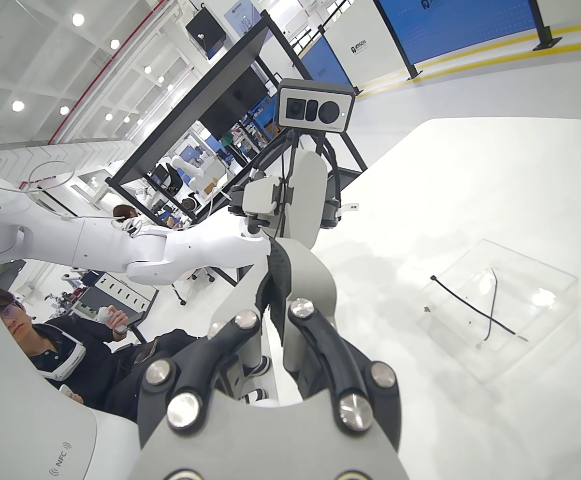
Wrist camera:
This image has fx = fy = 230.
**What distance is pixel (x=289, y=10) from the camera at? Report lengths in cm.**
336.4 centimetres

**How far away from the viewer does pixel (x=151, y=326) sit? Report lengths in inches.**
93.5 inches

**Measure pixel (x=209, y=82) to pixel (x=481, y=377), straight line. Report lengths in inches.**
37.5 inches

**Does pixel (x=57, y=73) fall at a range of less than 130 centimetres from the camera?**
no

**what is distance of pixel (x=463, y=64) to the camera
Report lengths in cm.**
186.7 centimetres

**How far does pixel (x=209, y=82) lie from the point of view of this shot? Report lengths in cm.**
75.2 centimetres

